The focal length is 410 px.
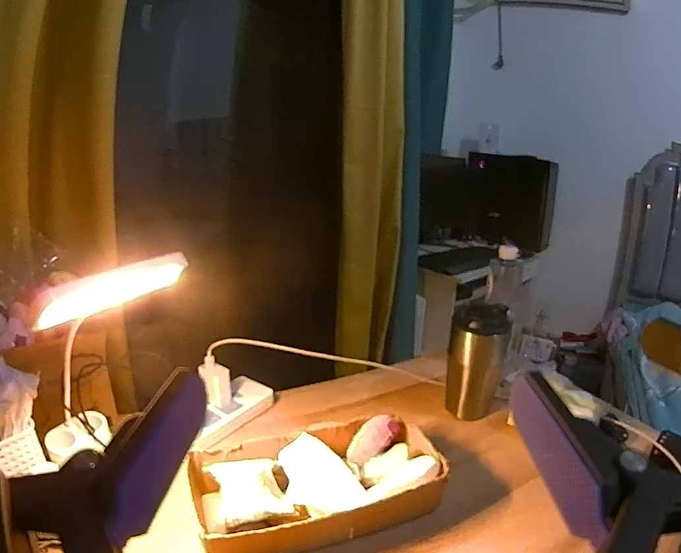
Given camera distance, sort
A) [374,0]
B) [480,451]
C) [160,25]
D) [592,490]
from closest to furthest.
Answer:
[592,490]
[480,451]
[160,25]
[374,0]

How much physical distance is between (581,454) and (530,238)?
1892 mm

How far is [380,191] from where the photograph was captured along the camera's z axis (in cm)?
111.7

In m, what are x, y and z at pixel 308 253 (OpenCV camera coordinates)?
(-0.093, -0.066, 1.162)

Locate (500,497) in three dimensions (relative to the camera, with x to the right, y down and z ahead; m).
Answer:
(0.191, 0.270, 0.408)

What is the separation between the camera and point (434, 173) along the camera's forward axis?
1.67 meters

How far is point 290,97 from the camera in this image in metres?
1.08

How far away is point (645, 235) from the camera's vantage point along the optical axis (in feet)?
5.43

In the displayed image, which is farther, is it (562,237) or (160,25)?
(562,237)

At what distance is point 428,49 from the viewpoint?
4.876 ft

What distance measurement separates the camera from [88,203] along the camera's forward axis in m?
0.49

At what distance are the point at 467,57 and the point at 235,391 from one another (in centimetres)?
219.1

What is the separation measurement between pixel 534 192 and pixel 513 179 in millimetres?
123

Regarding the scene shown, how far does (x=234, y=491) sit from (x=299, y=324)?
0.79 metres

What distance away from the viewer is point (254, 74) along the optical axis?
3.406ft

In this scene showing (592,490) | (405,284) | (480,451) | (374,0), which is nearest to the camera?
(592,490)

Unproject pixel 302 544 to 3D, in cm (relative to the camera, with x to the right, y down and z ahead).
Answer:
(-3.9, 26.2, 33.0)

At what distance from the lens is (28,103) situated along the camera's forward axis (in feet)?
1.25

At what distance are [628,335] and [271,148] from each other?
161.0 cm

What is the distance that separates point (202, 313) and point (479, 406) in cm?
64.7

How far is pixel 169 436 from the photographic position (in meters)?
0.09

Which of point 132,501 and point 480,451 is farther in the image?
point 480,451

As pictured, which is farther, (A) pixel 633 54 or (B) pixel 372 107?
(A) pixel 633 54
